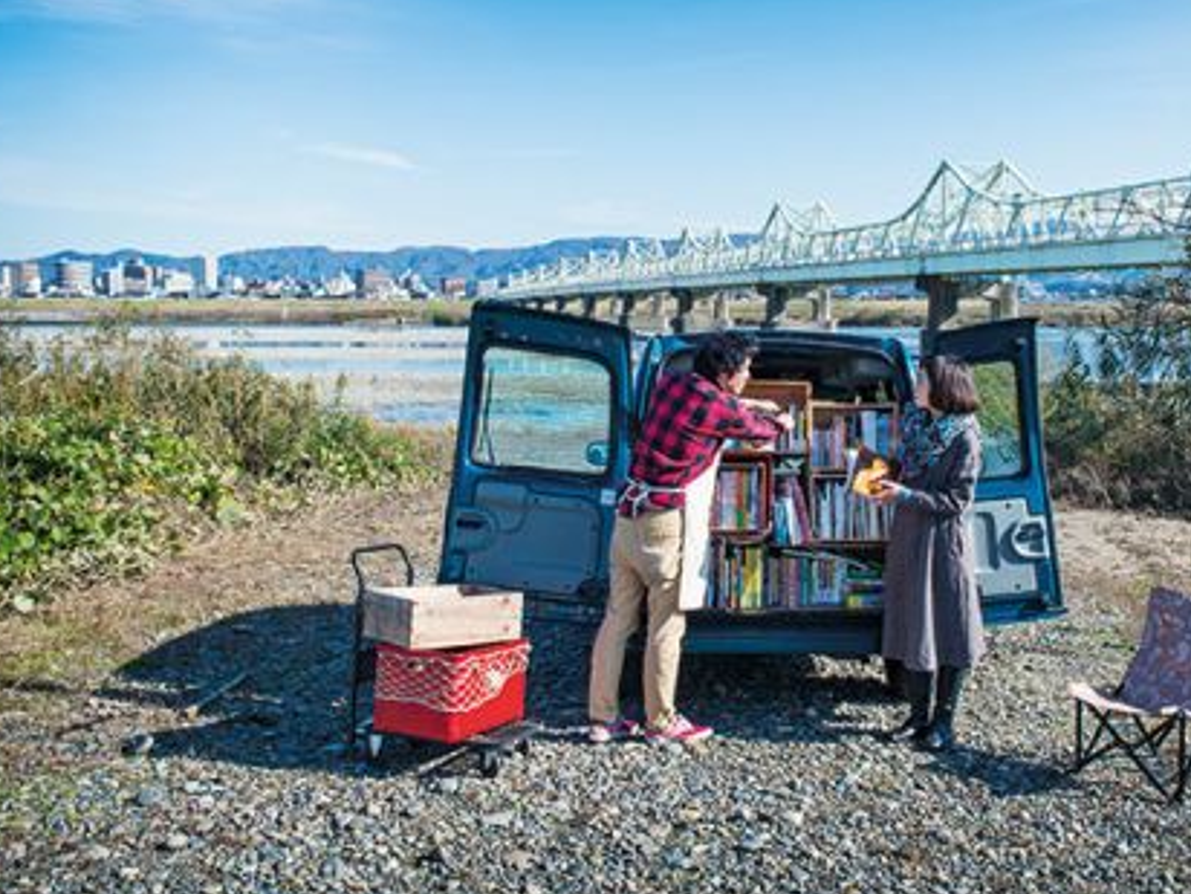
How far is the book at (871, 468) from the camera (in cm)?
547.9
